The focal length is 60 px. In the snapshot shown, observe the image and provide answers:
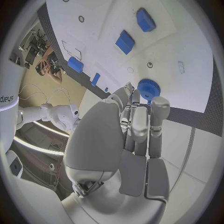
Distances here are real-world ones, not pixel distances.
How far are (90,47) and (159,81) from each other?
0.169 meters

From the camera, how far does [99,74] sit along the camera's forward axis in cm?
19.8

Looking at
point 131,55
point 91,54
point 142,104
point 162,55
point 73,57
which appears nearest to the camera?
point 162,55

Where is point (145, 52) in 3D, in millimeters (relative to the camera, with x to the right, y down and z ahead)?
(50, -76, 76)

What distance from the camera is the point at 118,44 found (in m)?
0.066

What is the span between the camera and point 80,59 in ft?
0.489

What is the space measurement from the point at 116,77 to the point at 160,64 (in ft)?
0.419

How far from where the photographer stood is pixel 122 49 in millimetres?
70

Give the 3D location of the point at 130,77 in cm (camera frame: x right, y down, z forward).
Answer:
(4.5, -7.1, 14.9)

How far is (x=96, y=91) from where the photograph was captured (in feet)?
1.733

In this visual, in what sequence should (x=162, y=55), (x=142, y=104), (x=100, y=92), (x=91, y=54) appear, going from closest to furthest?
1. (x=162, y=55)
2. (x=91, y=54)
3. (x=142, y=104)
4. (x=100, y=92)

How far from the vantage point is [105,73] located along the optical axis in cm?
18.3

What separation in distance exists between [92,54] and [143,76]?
0.135m

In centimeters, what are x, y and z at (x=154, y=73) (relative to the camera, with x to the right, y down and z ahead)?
(7.9, -6.1, 9.9)

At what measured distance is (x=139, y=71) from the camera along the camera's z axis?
0.384 ft

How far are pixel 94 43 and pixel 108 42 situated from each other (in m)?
0.039

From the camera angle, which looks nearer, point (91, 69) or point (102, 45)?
point (102, 45)

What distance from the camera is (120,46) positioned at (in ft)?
0.222

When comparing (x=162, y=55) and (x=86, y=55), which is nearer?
(x=162, y=55)

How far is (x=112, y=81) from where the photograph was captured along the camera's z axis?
20.8cm

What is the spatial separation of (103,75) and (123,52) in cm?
11.0

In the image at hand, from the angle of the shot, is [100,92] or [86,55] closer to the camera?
[86,55]

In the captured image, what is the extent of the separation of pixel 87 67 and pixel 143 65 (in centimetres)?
20.8
